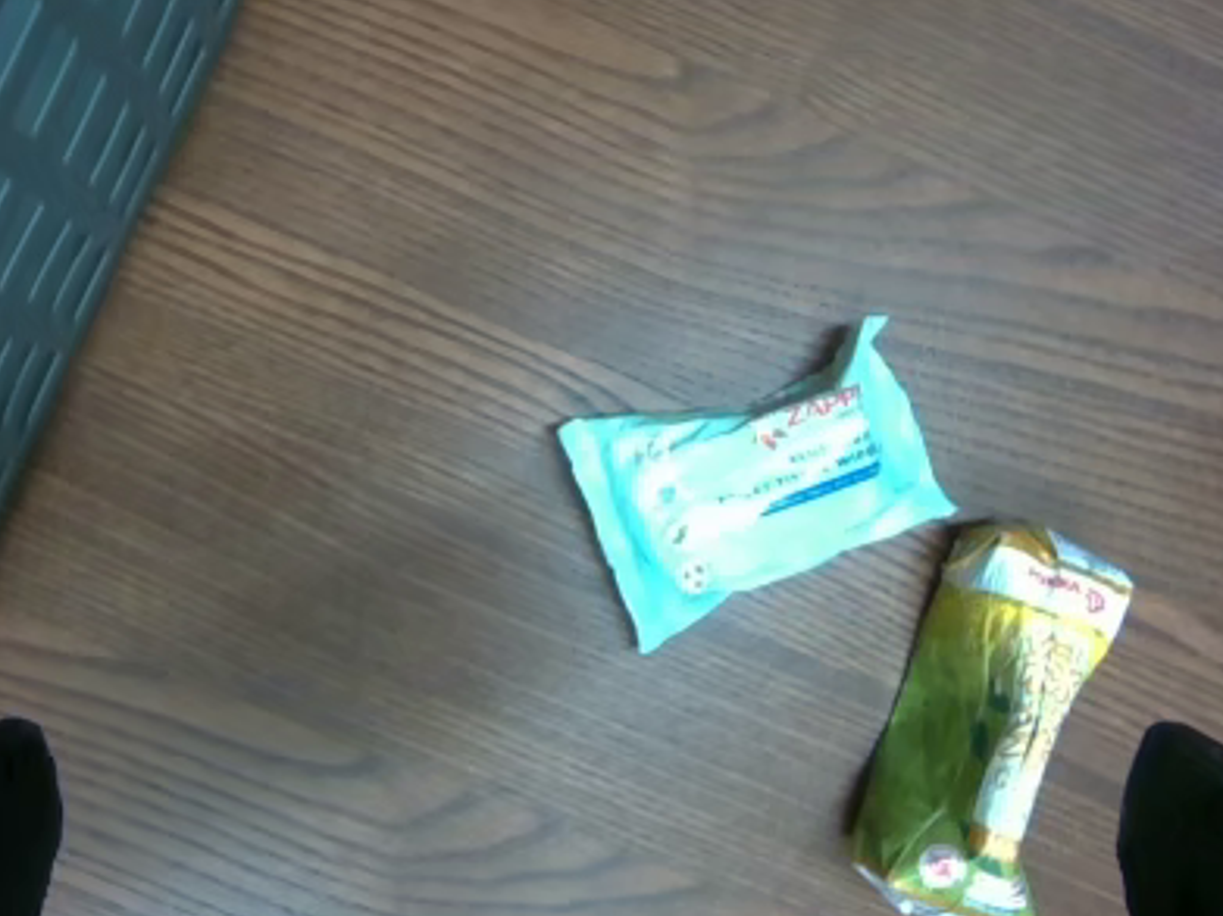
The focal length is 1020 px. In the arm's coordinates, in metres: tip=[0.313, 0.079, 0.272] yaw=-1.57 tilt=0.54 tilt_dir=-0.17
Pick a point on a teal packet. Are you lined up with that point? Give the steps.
Teal packet: at (733, 495)
Where the gripper would land: (491, 573)
Error right in the image: about 0.081 m
Error up in the image: about 0.029 m
Image right, in the arm's axes = (cos(yaw), sin(yaw)) = (cos(-1.57), sin(-1.57)) = (0.001, -1.000)
Image up, in the arm's axes = (-sin(yaw), cos(yaw)) = (1.000, 0.001)
Move = error right * image right + error up * image up = 0.081 * (0.001, -1.000) + 0.029 * (1.000, 0.001) = (0.029, -0.081) m
New position = tip + move = (0.313, 0.079) + (0.029, -0.081) = (0.342, -0.002) m
Length of the move = sqrt(0.029^2 + (-0.081)^2) = 0.086 m
Lined up (within 0.02 m)? 0.086 >= 0.02, so no
